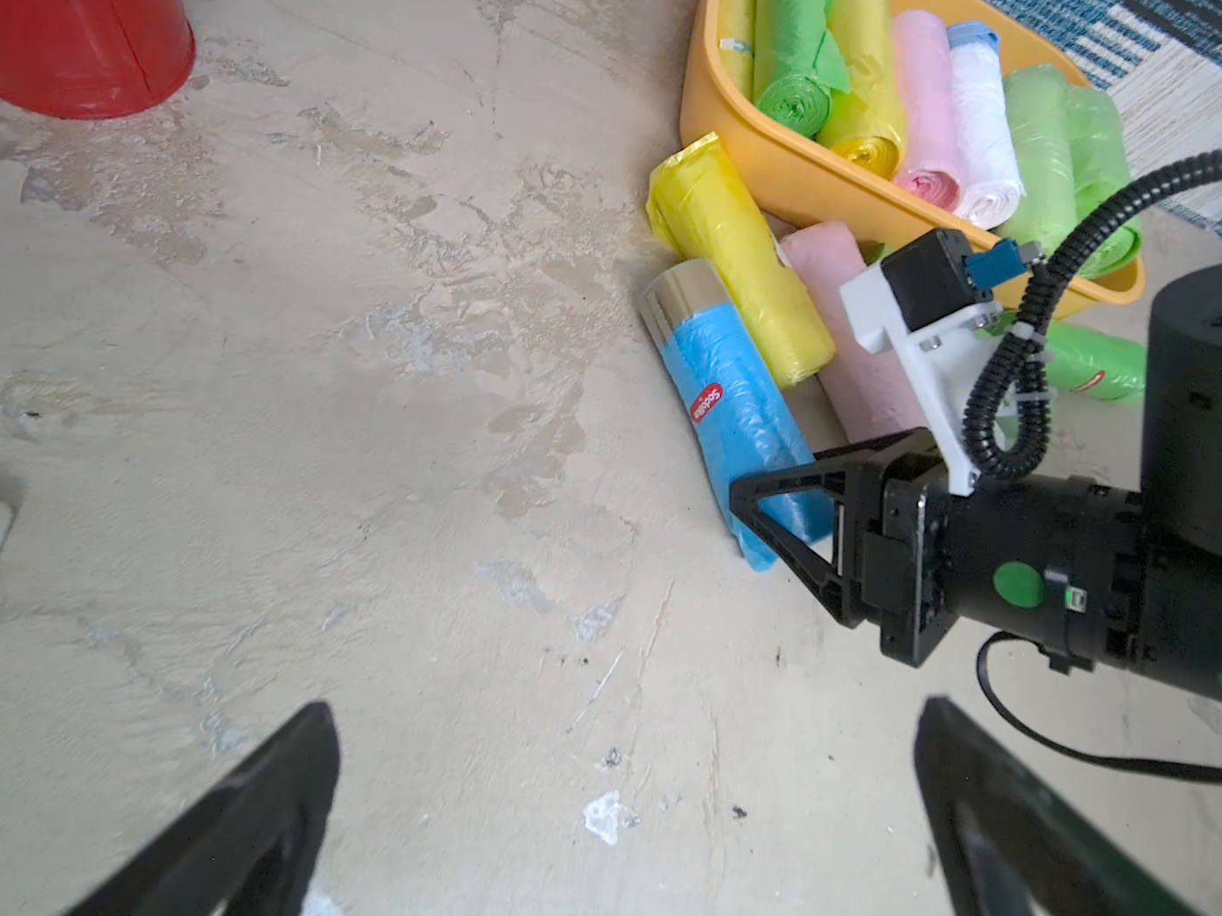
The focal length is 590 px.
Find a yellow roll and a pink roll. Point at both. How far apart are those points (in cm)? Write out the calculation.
Yellow roll: pixel (701, 212), depth ~ 32.6 cm
Pink roll: pixel (931, 175), depth ~ 33.4 cm
Offset across the image ~ 13.3 cm
Depth offset = 33.4 - 32.6 = 0.8 cm
Total distance = sqrt(offset across the image**2 + depth offset**2) = sqrt(13.3**2 + 0.8**2) = 13.3 cm
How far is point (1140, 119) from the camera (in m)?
0.570
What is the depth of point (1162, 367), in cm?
16.3
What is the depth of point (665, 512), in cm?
29.6
